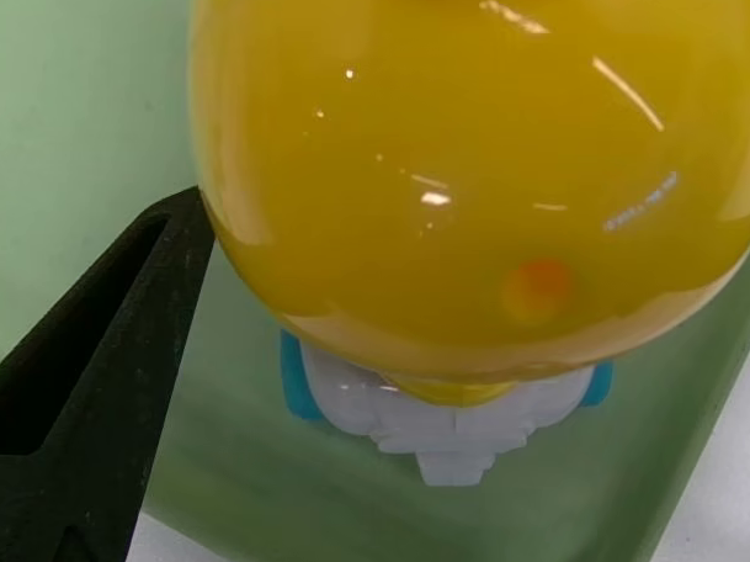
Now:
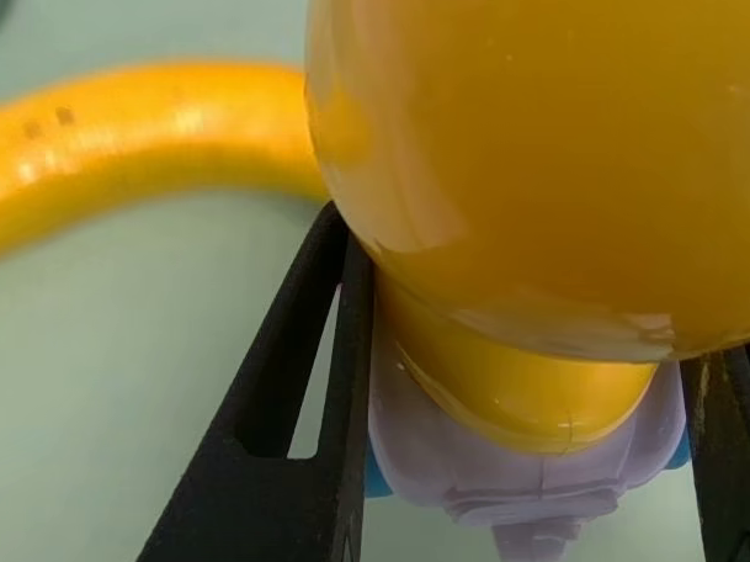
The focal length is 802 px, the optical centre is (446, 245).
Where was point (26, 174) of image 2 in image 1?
out of view
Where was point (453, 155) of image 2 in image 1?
moved
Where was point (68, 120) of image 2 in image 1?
out of view
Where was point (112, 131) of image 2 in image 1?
out of view
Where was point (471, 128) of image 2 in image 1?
moved
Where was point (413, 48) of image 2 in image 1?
moved
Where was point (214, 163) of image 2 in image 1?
out of view
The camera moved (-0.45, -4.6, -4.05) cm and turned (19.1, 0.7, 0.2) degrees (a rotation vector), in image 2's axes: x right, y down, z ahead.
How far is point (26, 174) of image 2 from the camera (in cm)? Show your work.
Match in image 1: out of view, so can't triangulate
Estimated depth ≈ 21.3 cm
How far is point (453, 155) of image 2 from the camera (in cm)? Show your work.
Match in image 1: it moved, so can't triangulate
Estimated depth ≈ 7.2 cm
